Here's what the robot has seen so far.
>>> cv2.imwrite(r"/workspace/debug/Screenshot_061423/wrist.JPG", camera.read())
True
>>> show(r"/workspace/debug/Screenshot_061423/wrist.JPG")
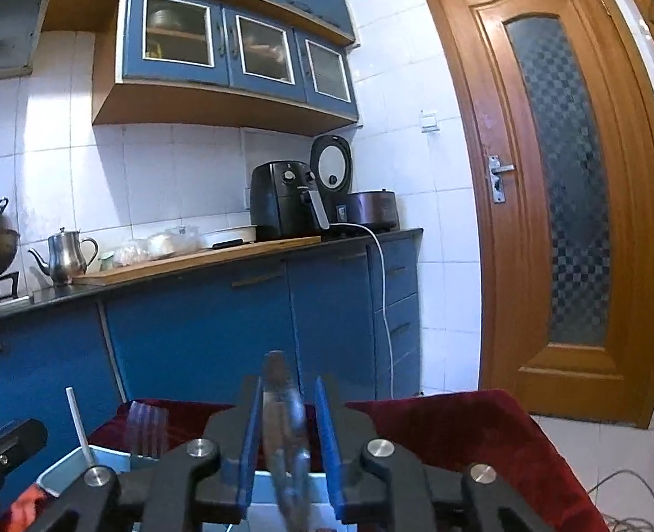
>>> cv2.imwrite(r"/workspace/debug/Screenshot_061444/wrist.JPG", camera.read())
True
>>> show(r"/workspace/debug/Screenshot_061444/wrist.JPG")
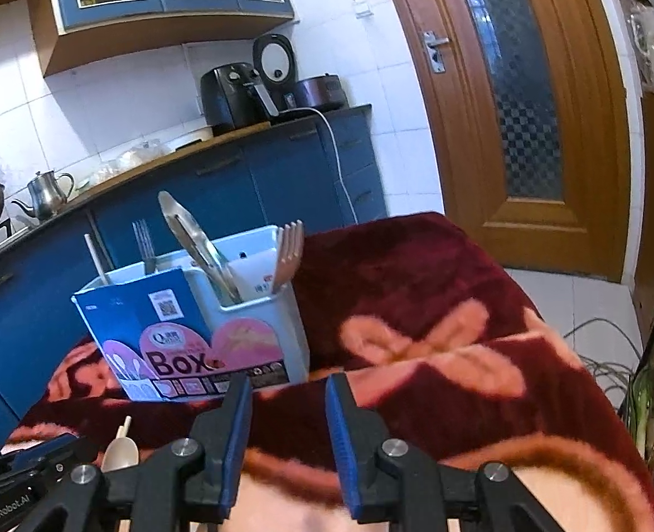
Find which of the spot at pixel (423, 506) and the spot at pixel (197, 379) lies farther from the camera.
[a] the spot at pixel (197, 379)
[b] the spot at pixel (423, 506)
a
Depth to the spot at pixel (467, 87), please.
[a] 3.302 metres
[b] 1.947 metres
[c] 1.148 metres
c
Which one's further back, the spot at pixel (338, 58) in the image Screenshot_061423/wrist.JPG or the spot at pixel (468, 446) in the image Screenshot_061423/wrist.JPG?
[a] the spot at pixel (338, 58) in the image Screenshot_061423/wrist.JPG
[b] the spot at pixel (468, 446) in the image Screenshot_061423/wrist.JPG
a
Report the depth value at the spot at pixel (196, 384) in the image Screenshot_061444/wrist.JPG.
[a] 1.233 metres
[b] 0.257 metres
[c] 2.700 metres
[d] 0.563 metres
b
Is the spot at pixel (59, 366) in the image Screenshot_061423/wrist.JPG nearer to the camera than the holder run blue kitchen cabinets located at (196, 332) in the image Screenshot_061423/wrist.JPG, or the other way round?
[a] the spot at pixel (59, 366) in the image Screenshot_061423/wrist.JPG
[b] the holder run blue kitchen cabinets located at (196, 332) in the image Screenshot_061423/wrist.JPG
a
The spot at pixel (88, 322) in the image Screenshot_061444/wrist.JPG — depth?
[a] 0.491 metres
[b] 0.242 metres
b
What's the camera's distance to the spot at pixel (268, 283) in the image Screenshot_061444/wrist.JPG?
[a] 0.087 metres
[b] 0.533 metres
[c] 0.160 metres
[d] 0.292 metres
d
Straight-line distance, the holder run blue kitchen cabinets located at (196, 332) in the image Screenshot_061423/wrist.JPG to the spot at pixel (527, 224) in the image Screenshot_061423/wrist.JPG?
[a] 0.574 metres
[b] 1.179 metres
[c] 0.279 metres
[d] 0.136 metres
b
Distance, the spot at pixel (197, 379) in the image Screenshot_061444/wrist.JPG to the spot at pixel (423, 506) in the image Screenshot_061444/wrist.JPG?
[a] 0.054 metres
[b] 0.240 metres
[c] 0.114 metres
b
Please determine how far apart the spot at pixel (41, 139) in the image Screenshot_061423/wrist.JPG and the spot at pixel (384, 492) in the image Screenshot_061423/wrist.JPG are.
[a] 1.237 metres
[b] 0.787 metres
a
